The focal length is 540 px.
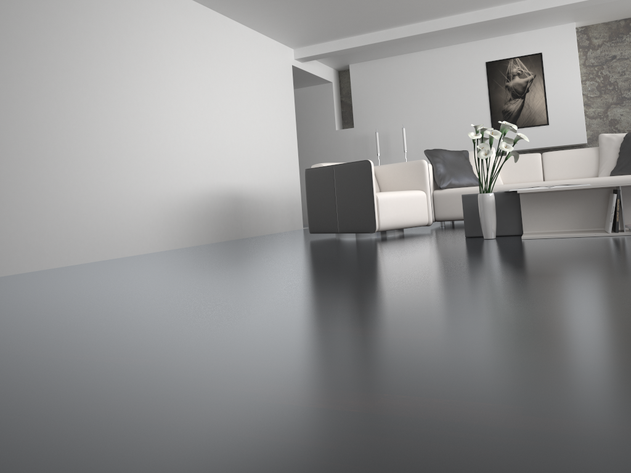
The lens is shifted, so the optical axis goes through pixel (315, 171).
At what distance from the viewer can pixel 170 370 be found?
43.9 inches

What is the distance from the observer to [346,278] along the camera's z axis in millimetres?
2272

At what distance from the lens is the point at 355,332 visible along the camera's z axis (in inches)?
52.3

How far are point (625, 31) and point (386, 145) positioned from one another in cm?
357

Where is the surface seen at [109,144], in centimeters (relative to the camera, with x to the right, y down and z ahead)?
(-167, -22, 440)

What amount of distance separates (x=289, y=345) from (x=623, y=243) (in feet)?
7.60

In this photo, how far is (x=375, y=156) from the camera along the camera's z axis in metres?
8.42

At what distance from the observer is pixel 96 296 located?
227 centimetres

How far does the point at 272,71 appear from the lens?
697 centimetres

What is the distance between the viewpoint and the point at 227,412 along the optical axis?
862mm

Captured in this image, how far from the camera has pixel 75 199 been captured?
4.05 metres

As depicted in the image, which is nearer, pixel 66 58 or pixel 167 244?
pixel 66 58

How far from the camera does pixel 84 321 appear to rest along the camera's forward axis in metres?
1.72

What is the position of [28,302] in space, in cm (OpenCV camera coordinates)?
(-118, 54, 223)

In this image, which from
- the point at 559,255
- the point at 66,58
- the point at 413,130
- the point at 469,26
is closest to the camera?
the point at 559,255

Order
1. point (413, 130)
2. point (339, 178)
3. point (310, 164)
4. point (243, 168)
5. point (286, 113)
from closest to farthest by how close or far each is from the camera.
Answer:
point (339, 178), point (243, 168), point (286, 113), point (413, 130), point (310, 164)

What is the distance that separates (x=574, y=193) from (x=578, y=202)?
6cm

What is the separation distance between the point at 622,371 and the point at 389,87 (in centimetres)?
763

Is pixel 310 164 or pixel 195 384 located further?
pixel 310 164

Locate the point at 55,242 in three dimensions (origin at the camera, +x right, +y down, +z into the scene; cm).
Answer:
(-185, 50, 386)

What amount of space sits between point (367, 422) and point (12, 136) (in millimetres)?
3596

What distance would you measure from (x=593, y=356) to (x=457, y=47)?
740 cm
